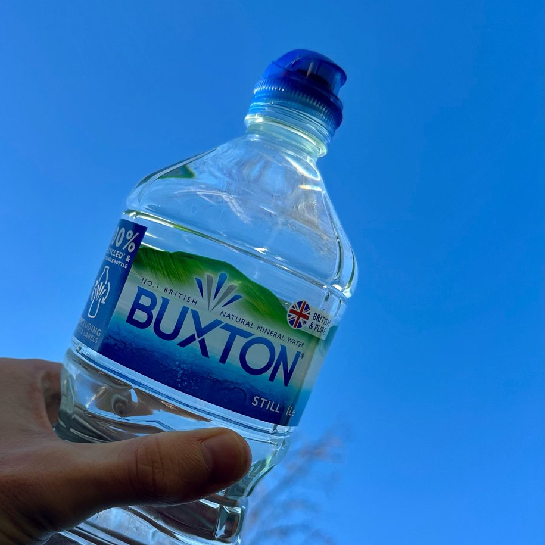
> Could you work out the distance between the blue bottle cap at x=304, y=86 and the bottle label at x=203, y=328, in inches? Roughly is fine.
~4 in
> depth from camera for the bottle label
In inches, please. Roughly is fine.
~14 in
